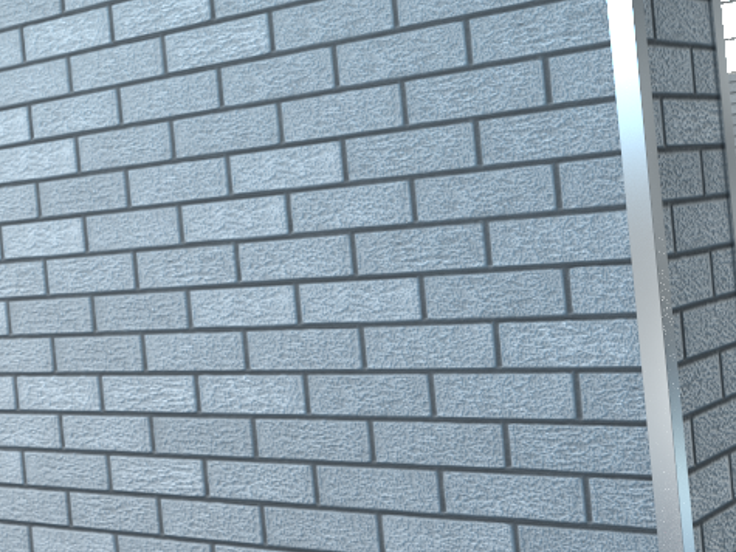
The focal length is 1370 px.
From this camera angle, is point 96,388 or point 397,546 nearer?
point 397,546

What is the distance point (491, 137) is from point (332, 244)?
326mm

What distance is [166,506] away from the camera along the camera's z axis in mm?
2384

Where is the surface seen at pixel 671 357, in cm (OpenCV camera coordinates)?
(40, 11, 183)

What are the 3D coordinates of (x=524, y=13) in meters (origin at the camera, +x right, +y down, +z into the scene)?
(0.21, -0.36, 1.89)

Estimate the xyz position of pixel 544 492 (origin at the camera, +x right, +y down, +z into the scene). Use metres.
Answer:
(0.25, 0.30, 1.95)

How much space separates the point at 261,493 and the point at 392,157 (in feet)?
2.00

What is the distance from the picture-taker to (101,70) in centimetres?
238

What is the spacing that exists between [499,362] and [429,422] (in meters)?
0.16

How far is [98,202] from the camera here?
7.93 feet

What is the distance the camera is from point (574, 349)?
6.23 feet

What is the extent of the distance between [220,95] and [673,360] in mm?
851

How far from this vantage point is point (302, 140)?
7.01 feet

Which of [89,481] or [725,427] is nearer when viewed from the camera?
[725,427]

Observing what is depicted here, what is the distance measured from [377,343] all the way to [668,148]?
524 mm

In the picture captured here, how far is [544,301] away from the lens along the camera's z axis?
6.30 feet

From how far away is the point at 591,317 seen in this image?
6.17 ft

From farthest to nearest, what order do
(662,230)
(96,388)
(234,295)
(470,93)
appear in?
(96,388) → (234,295) → (470,93) → (662,230)

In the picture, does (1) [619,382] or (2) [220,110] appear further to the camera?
(2) [220,110]

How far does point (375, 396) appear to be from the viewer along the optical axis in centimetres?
210

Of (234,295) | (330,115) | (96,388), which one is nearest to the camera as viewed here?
(330,115)

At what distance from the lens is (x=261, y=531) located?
7.42ft

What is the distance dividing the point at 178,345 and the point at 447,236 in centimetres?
58
